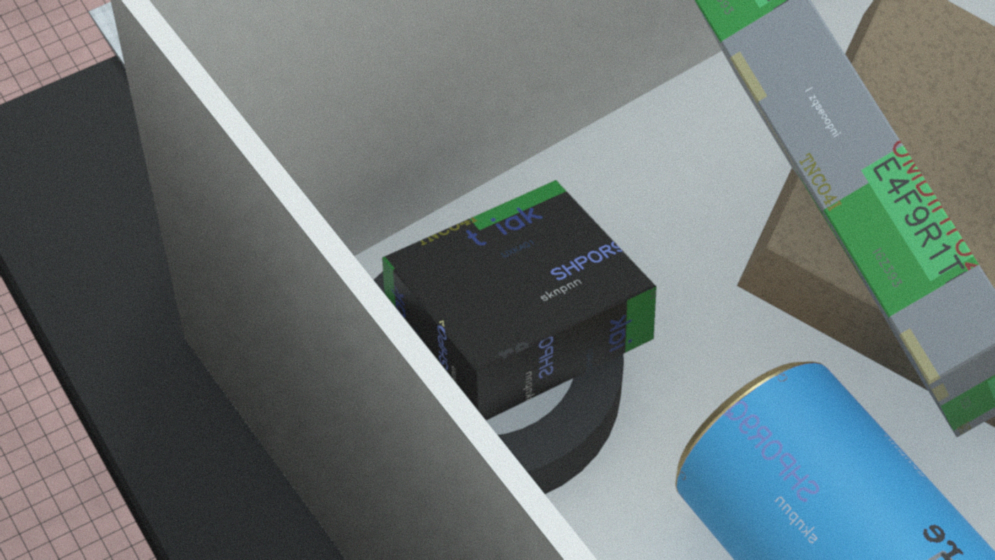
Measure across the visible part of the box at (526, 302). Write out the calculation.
Actual size ~ 7.7 cm
Edge pixels: (482, 212), (565, 381)
Apparent size = sqrt((565 - 482)**2 + (381 - 212)**2) = 188 px
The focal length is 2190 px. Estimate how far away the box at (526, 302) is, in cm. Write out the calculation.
Depth = focal length * actual size / apparent size = 2190 * 7.7 / 188 = 89.7 cm
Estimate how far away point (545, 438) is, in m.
0.849
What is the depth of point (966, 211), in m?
0.853
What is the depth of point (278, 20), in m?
0.781
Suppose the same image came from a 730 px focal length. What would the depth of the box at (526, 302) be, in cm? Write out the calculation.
Depth = focal length * actual size / apparent size = 730 * 7.7 / 188 = 29.9 cm
